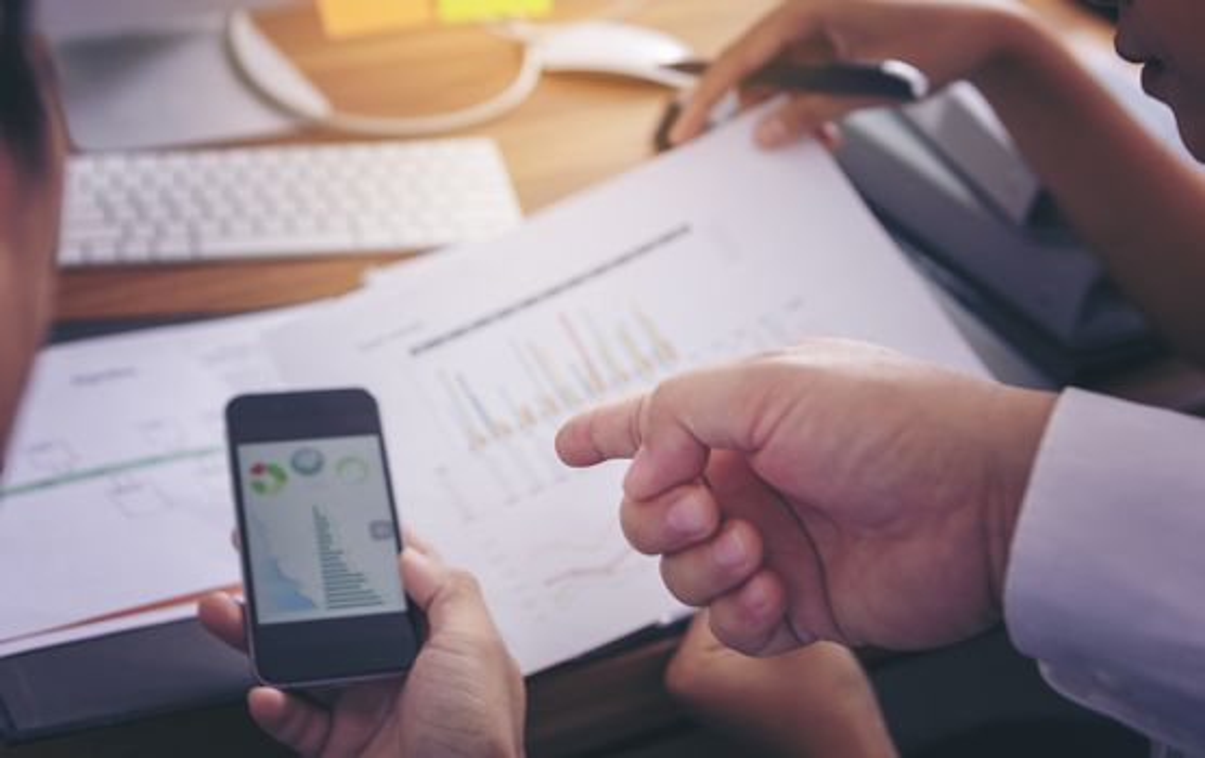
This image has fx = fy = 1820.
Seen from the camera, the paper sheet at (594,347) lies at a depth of 87.0 cm.
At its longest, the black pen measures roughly 13.8 cm.
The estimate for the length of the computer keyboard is 23.3 cm.
